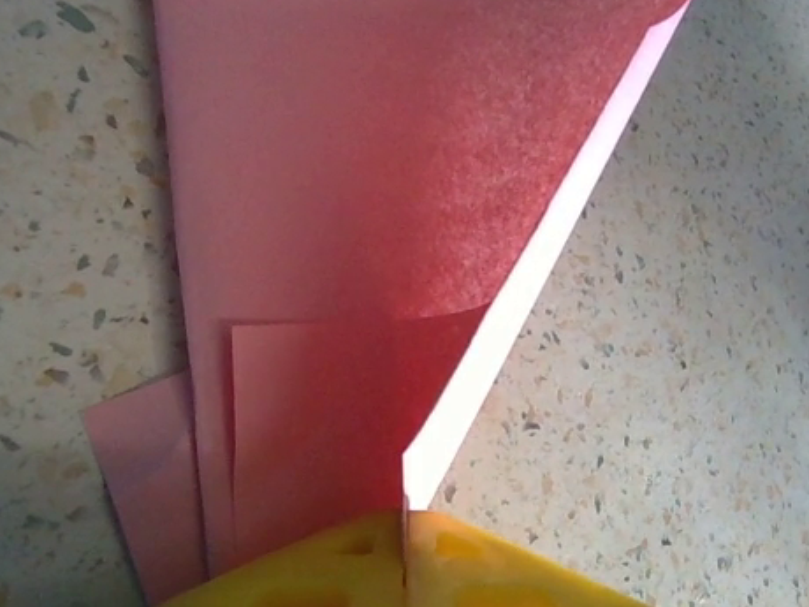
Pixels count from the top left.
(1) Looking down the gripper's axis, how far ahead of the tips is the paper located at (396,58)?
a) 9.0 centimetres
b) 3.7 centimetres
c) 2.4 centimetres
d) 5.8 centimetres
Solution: d)
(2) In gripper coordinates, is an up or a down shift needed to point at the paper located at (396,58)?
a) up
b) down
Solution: a)
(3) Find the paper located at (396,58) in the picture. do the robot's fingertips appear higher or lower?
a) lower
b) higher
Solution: a)
